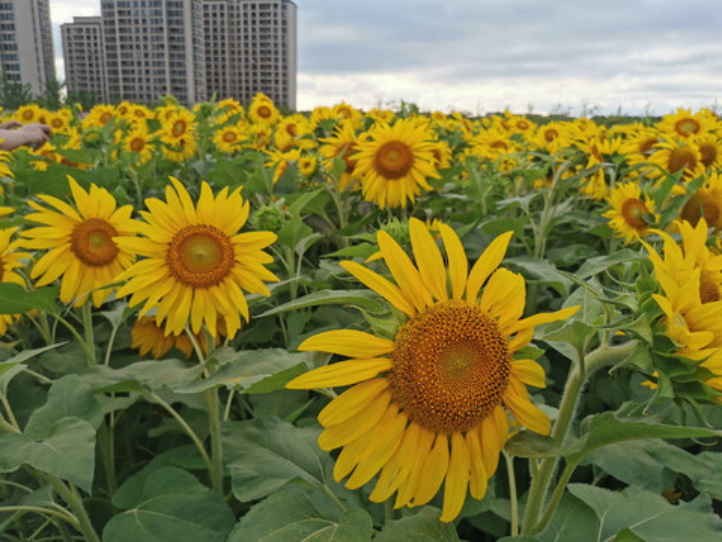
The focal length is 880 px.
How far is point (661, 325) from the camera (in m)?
0.723
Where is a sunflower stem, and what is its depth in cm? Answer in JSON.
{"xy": [564, 426], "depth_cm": 78.9}
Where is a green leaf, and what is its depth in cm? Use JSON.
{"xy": [254, 371], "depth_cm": 89.0}
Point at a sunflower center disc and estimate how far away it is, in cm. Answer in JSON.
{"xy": [448, 368], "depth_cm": 71.8}
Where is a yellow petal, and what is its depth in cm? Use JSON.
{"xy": [340, 374], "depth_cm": 70.8}
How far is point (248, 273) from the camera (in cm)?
108.4
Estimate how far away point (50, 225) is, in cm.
120.8
